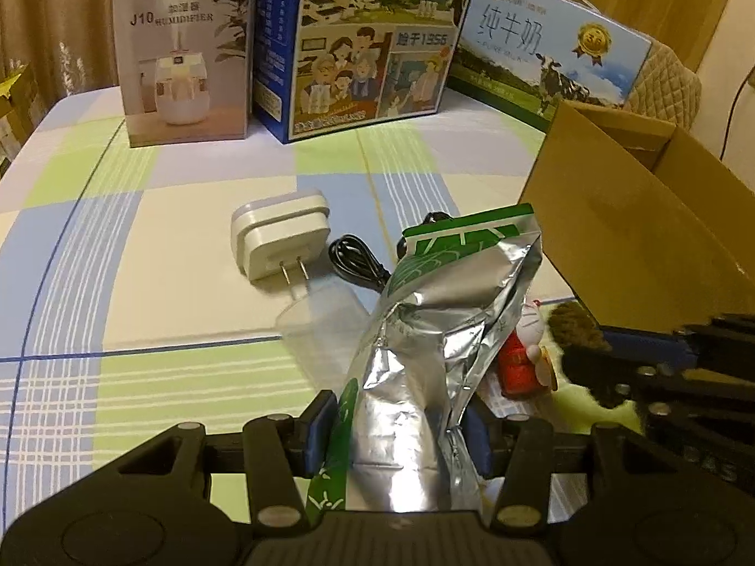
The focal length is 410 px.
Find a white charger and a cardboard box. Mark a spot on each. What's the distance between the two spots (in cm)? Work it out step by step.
White charger: at (278, 233), depth: about 23.5 cm
Cardboard box: at (183, 20), depth: about 26.1 cm
Offset in the image plane: about 23.8 cm
Depth offset = 26.1 - 23.5 = 2.6 cm
Total distance = sqrt(offset in the image plane^2 + depth offset^2) = sqrt(23.8^2 + 2.6^2) = 23.9 cm
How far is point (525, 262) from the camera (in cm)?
15.3
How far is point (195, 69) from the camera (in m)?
0.304
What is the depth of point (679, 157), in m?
0.371
